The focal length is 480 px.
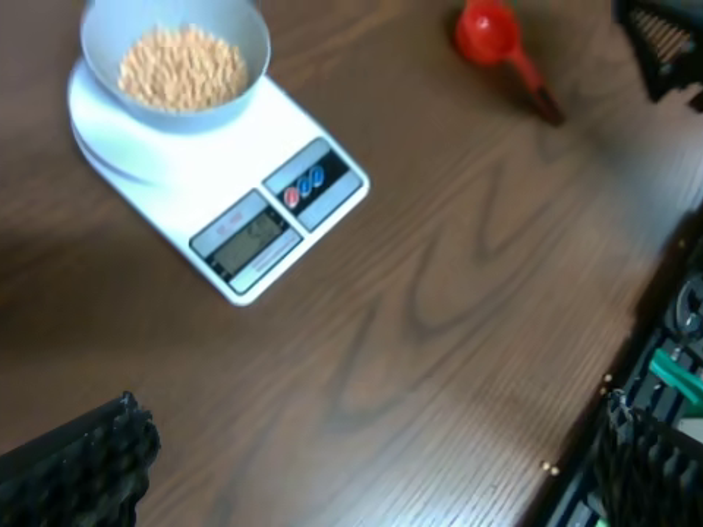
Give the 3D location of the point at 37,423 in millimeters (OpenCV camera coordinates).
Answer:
(-202, 104, 317)

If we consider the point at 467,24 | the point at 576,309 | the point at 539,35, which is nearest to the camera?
the point at 576,309

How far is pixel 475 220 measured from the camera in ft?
1.433

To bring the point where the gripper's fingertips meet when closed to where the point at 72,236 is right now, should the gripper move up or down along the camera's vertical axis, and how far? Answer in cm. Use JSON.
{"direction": "up", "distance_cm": 5.4}

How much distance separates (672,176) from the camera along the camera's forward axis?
0.513 metres

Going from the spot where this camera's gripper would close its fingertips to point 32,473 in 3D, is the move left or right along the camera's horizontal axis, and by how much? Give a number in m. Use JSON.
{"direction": "left", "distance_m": 0.050}

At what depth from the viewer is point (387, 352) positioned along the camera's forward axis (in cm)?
38.0

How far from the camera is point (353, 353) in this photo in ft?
1.227

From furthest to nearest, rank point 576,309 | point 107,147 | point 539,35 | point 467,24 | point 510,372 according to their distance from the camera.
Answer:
point 539,35, point 467,24, point 576,309, point 510,372, point 107,147

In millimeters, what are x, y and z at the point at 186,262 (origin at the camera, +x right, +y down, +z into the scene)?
(-125, -1, 370)

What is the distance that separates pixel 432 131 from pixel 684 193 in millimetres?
303

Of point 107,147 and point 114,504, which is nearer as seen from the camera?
point 114,504

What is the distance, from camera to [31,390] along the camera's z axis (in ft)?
1.058

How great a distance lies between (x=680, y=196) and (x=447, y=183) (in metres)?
0.283

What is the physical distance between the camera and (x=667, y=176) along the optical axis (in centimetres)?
51.1

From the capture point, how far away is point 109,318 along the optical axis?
346 millimetres

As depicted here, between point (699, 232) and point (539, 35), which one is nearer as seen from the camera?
point (699, 232)

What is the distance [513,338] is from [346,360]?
149 millimetres

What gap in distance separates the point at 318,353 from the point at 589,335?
0.251m

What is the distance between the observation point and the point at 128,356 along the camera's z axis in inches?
13.41

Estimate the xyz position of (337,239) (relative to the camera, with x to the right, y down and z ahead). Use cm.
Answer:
(-1.1, -2.0, 40.2)

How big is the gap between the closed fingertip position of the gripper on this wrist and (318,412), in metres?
0.272

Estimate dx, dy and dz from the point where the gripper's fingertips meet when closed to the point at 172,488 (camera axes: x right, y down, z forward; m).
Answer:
(-0.123, 0.115, 0.225)

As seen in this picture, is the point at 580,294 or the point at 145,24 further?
the point at 580,294

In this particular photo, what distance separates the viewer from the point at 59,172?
1.220 feet

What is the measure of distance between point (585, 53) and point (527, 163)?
7.53 inches

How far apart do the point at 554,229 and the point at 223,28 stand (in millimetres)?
342
